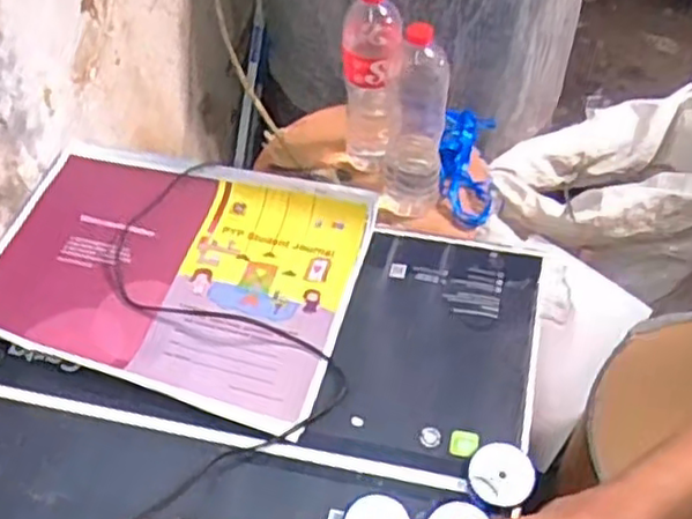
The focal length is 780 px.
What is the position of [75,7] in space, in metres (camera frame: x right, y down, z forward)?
(-0.340, -0.316, 0.995)

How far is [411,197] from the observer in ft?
3.98

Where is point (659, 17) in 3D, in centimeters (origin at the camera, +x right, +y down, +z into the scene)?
(102.3, -78.9, 252.3)

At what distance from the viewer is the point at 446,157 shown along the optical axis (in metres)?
1.19

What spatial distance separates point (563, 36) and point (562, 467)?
751mm

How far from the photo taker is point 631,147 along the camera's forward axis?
5.079 ft

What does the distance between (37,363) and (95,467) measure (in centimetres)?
14.4

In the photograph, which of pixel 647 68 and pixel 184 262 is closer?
pixel 184 262

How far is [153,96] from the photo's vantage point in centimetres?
125.2

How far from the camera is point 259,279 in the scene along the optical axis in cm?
86.3

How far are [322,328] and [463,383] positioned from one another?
15.8cm

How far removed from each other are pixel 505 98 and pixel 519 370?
2.488 ft

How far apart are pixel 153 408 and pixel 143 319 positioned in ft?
0.34

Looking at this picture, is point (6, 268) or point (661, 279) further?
point (661, 279)

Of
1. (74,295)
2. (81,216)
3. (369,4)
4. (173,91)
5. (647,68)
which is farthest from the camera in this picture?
(647,68)

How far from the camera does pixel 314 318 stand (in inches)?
32.62

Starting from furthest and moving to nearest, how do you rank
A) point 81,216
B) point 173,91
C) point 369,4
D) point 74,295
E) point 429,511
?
point 173,91 > point 369,4 > point 81,216 > point 74,295 > point 429,511

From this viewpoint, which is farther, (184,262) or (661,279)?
(661,279)

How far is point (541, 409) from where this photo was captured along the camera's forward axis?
49.86 inches

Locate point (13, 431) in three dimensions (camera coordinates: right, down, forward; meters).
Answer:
(-0.332, 0.172, 0.781)

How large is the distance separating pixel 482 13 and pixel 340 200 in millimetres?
505

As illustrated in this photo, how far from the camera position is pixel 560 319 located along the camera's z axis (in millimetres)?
1168

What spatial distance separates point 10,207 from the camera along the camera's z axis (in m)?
0.93
